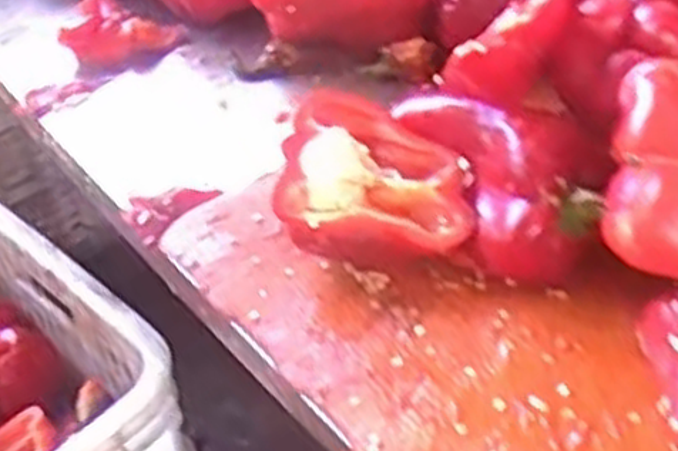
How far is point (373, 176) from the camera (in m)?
0.455
